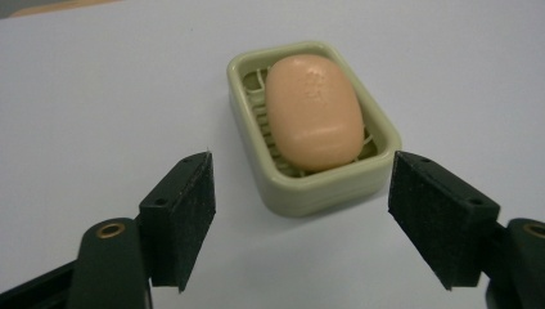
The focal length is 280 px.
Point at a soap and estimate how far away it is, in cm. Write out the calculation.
Pixel: (312, 111)
Opposite edges: (269, 119), (359, 104)
Span in pixels = √((359 − 269)² + (119 − 104)²) = 91 px
True span ≈ 5.4 cm
Distance = focal length × true span / span in pixels = 280 × 5.4 / 91 = 16.6 cm
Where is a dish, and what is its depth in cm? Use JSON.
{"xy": [308, 189], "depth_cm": 14.7}
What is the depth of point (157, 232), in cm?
6.7
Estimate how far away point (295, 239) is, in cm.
16.0
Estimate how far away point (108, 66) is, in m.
0.251
